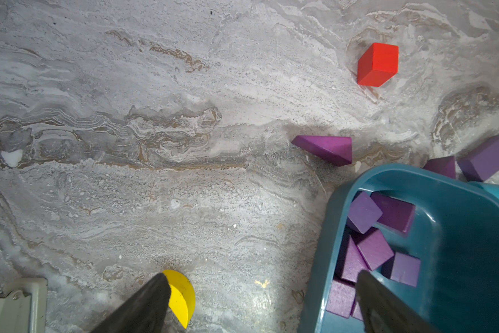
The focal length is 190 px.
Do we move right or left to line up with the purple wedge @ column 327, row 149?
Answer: Right.
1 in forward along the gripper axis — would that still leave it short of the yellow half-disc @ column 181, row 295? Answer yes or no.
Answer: Yes.
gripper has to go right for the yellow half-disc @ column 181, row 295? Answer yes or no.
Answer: No.
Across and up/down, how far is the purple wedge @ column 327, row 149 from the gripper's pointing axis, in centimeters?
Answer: Right by 6.6 cm, up by 2.0 cm.
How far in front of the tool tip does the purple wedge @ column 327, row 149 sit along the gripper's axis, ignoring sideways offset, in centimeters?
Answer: Around 12.0 cm.
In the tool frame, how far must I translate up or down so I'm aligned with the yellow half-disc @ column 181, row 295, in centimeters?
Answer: Down by 9.0 cm.
